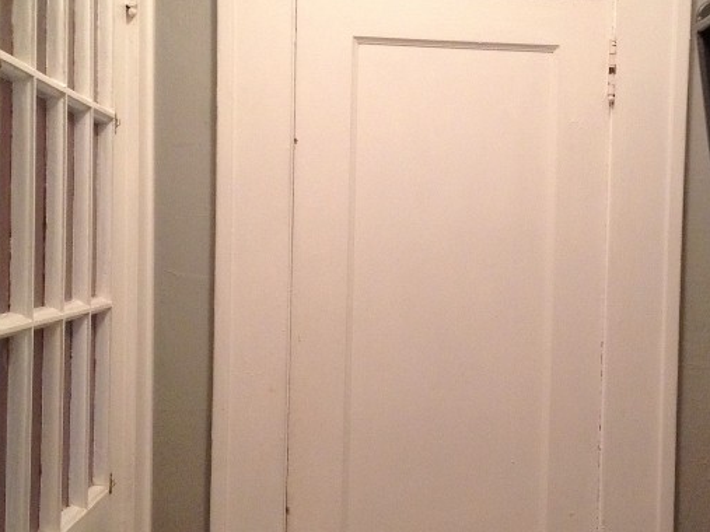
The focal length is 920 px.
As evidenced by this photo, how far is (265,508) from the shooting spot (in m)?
1.64

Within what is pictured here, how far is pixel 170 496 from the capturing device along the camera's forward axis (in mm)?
1668

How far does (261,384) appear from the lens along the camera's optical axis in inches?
64.7

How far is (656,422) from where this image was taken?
63.2 inches

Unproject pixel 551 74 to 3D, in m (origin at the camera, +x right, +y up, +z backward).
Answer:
(0.35, 0.34, -1.64)

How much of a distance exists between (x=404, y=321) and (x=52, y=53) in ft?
2.37

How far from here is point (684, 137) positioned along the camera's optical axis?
63.2 inches

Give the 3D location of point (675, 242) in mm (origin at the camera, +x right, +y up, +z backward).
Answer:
(570, 41, -1600)

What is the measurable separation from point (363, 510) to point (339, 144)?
25.7 inches

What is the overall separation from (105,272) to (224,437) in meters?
0.36

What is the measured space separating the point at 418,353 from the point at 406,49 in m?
0.54

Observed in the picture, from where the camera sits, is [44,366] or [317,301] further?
[317,301]

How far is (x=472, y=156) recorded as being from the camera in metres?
1.65

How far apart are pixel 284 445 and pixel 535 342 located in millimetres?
483

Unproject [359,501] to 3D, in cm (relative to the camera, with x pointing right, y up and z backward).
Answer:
(1, -42, -165)

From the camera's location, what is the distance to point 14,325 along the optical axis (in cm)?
111

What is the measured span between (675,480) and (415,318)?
56 cm

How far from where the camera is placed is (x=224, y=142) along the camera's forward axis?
5.43ft

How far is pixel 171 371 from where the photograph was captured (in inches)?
66.0
